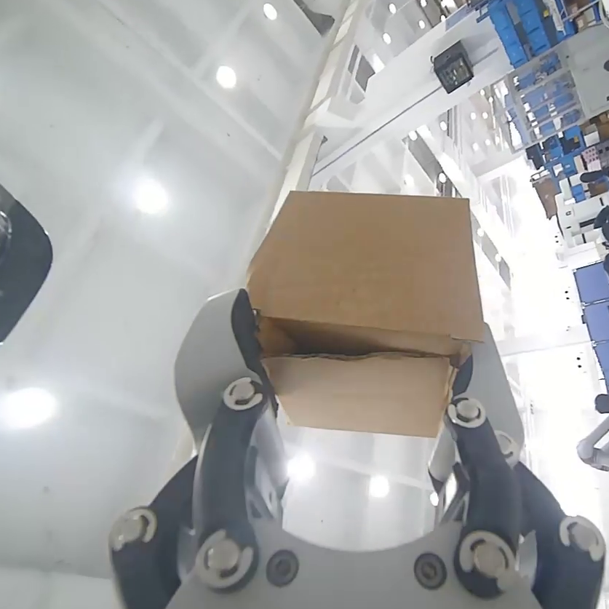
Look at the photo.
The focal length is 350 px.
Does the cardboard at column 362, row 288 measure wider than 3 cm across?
yep
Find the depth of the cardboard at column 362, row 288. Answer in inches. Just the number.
4.6
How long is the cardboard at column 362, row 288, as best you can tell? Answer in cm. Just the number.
10.4
